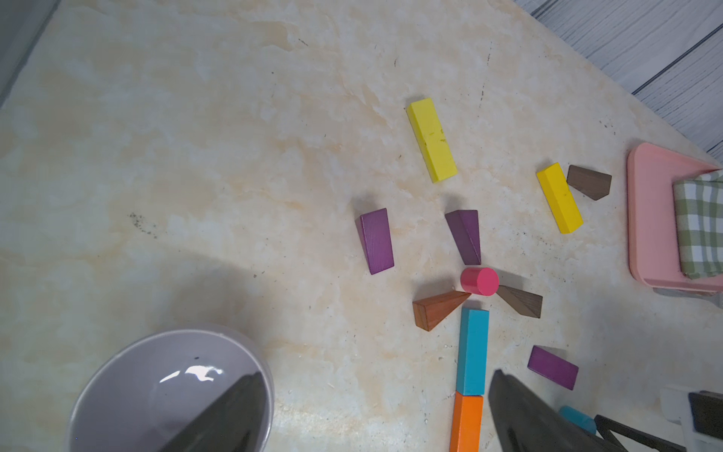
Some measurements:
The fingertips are 6.7 inches off the table.
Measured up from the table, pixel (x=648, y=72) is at 0.9 inches.
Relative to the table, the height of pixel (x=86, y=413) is 2.3 inches.
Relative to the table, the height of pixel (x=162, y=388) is 0.6 inches.
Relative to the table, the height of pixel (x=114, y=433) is 1.7 inches.
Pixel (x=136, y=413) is 1.1 inches above the table.
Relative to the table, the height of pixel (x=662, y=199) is 0.0 inches.
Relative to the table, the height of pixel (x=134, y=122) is 0.0 inches.
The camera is 10.4 inches above the table.
